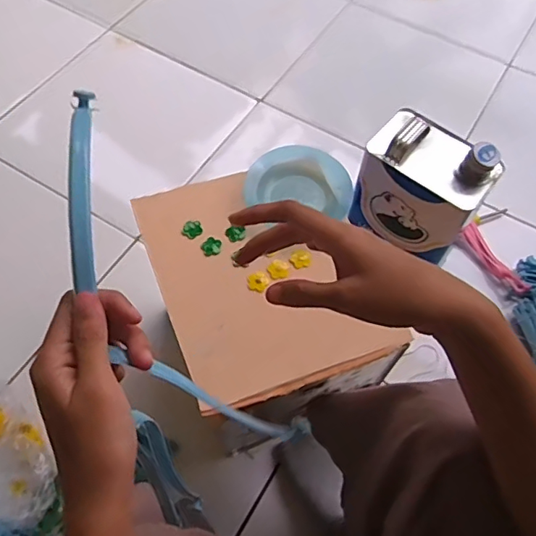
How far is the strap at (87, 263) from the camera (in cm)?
30.5
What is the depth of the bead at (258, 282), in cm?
60.0
